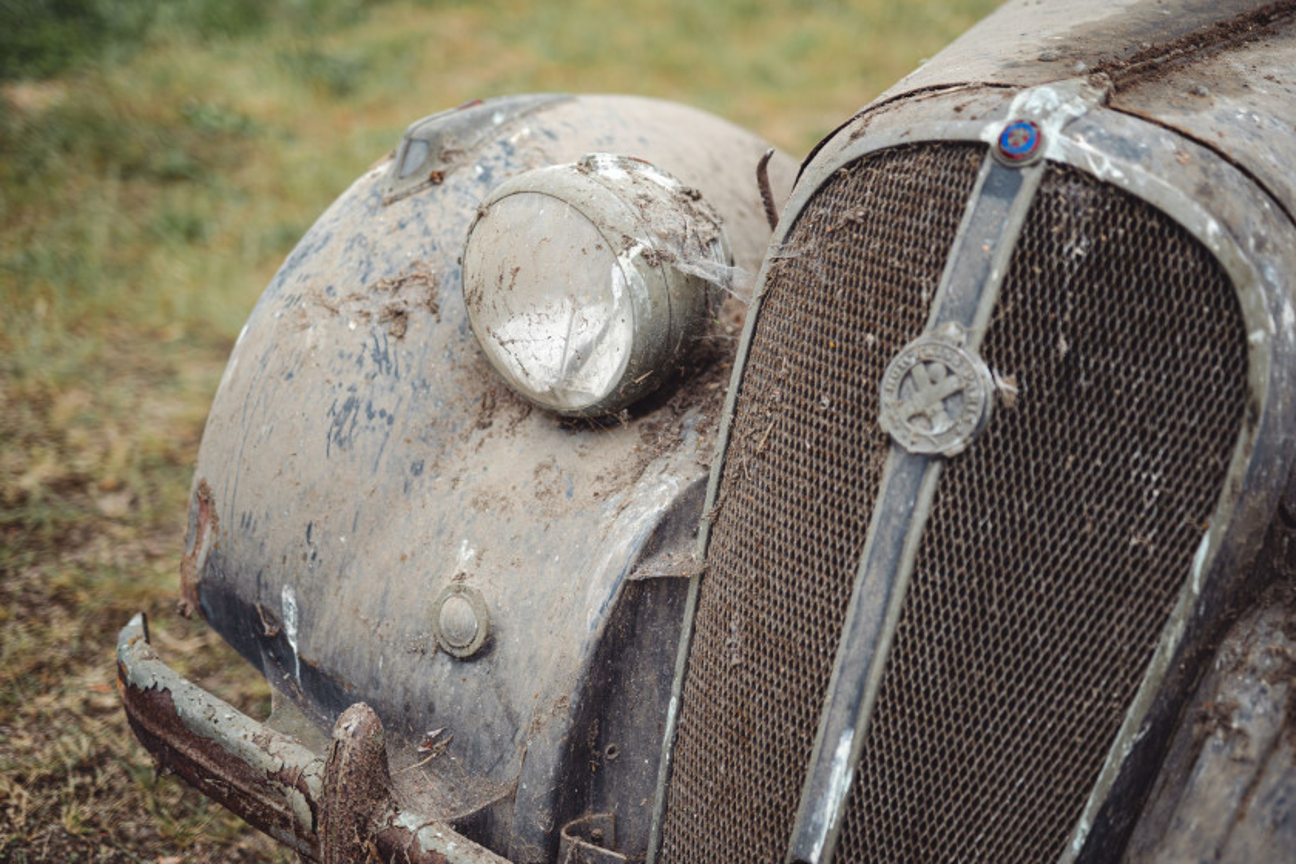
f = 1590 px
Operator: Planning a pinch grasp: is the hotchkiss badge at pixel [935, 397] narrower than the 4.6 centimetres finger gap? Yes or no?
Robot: No.
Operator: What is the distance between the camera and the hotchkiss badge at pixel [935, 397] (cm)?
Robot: It's about 109.3 centimetres away.
